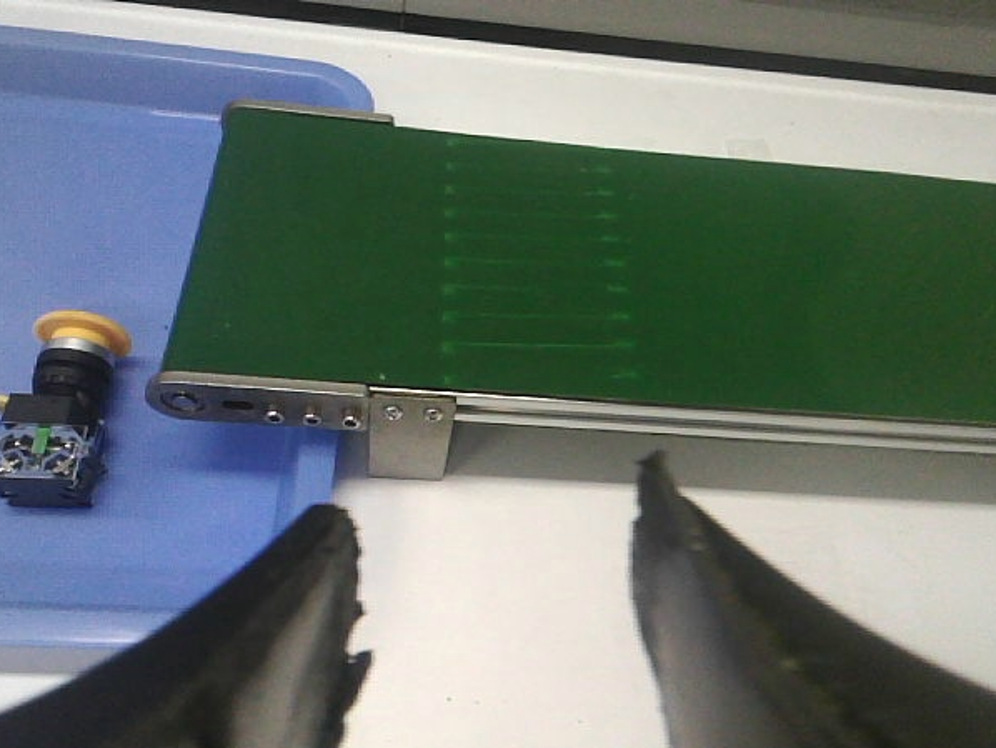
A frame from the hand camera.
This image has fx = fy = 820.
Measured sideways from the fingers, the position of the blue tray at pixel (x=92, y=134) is twenty-one centimetres to the left.
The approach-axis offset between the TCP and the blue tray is thirty-six centimetres.
